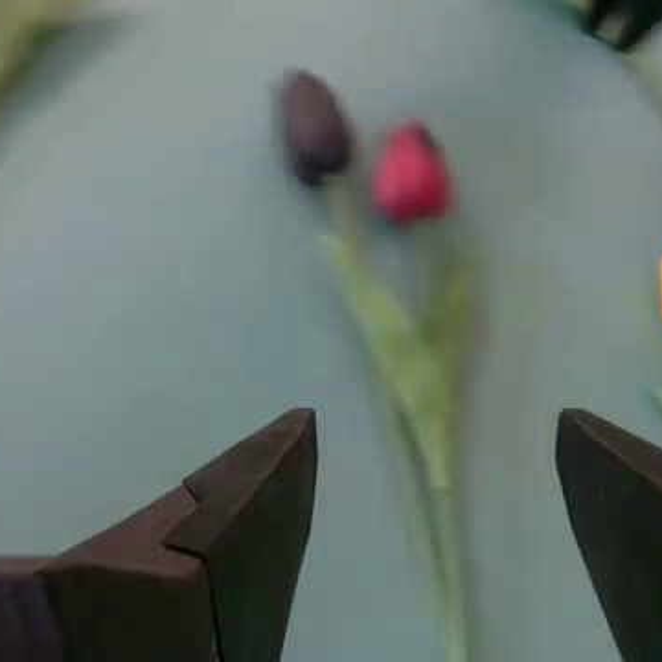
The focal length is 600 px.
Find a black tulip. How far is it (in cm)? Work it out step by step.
Location: (315, 124)
Edge pixels: (293, 69), (329, 178)
Size in the image = √((329 - 293)² + (178 - 69)²) = 115 px
Physical size ≈ 5.0 cm
Depth = focal length × physical size / size in the image = 600 × 5.0 / 115 = 26.1 cm
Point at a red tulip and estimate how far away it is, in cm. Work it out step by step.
Location: (410, 175)
Edge pixels: (374, 172), (447, 172)
Size in the image = 447 - 374 = 73 px
Physical size ≈ 3.1 cm
Depth = focal length × physical size / size in the image = 600 × 3.1 / 73 = 25.5 cm
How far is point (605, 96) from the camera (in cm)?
34.7
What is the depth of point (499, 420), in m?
0.248
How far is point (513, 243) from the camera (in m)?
0.286
